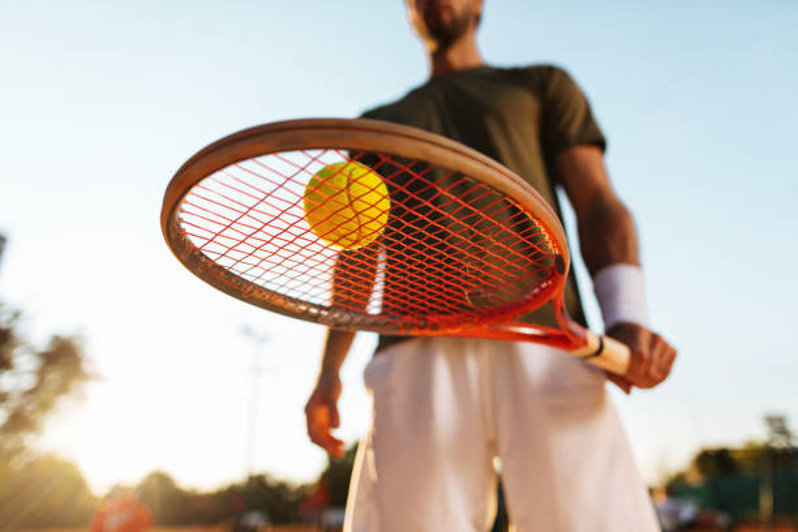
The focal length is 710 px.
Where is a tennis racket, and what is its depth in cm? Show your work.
Pixel: (411, 236)
Edges: (168, 185), (626, 350)
Apparent size = √((626 − 168)² + (350 − 185)²) = 487 px
Actual size ≈ 43.6 cm
Depth = focal length × actual size / apparent size = 710 × 43.6 / 487 = 63.6 cm
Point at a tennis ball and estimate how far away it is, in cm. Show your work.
Pixel: (346, 205)
Edges: (320, 170), (373, 240)
Apparent size = √((373 − 320)² + (240 − 170)²) = 88 px
Actual size ≈ 7.3 cm
Depth = focal length × actual size / apparent size = 710 × 7.3 / 88 = 58.9 cm
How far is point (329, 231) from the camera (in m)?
0.61
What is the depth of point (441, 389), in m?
0.71
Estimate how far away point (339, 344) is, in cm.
88.3
